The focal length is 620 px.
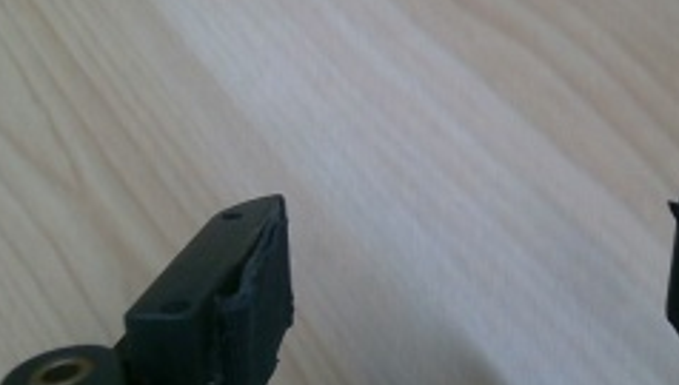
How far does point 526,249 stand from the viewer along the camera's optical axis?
14.2 centimetres

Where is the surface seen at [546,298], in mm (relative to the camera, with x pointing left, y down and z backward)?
(-48, 24, -138)

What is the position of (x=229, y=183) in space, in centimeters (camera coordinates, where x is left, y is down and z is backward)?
(2.3, -0.2, -14.1)

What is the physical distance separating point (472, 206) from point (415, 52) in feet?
0.148

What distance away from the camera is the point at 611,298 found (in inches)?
5.49

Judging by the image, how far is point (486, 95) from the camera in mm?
159

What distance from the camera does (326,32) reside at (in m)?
0.161

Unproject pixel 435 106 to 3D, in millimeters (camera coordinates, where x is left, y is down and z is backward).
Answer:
(-25, -22, -156)

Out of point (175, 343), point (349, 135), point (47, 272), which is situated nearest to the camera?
point (175, 343)

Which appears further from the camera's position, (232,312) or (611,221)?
(611,221)

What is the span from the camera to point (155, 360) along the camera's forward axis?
0.228ft

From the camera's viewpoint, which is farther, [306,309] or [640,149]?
[640,149]

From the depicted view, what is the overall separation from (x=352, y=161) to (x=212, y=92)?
0.036 m

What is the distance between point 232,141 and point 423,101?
0.157 feet

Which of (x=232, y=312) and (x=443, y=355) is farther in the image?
(x=443, y=355)

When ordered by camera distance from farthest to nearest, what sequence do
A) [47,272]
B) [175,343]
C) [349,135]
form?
[349,135]
[47,272]
[175,343]

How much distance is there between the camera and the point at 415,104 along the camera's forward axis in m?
0.155

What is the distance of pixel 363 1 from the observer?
167 millimetres

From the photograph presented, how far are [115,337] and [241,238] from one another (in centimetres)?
5.2

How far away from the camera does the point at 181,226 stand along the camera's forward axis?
136 millimetres

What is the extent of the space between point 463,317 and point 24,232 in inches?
3.59

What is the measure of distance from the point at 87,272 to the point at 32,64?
5.1 cm

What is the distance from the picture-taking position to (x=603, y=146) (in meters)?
0.157
